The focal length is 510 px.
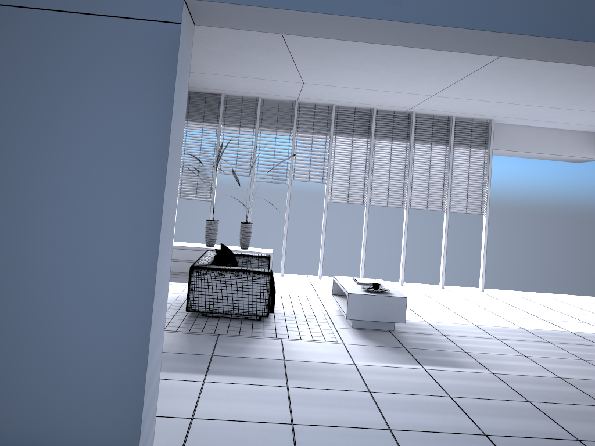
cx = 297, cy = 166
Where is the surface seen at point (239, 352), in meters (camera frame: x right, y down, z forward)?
(-0.50, 1.61, 4.40)

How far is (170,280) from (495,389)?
16.0ft

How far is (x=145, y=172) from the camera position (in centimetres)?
261

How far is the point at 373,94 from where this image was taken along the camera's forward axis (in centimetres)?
796

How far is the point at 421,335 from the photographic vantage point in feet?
18.1

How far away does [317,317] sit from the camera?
592 centimetres

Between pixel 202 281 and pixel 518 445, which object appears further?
pixel 202 281

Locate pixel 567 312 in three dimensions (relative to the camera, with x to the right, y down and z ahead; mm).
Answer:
(4015, 2182, 7618)

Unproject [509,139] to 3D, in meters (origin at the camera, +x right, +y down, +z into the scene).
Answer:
(3.93, -0.49, 9.50)

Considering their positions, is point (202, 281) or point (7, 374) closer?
point (7, 374)

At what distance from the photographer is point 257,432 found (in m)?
2.96

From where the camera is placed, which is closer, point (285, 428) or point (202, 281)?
point (285, 428)

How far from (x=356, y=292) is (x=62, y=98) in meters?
3.93

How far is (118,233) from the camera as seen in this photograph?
259 centimetres

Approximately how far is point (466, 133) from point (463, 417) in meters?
6.56

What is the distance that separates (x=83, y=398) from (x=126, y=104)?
1.48 m

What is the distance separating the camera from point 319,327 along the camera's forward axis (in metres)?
5.50

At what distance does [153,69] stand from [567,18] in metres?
2.26

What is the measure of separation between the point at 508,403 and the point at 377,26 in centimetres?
296

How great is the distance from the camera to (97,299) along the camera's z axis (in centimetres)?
256

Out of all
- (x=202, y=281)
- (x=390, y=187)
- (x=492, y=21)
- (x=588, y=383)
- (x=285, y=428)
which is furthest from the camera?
(x=390, y=187)

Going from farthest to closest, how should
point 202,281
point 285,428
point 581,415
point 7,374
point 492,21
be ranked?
point 202,281, point 581,415, point 285,428, point 492,21, point 7,374

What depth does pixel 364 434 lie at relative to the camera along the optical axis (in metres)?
3.05
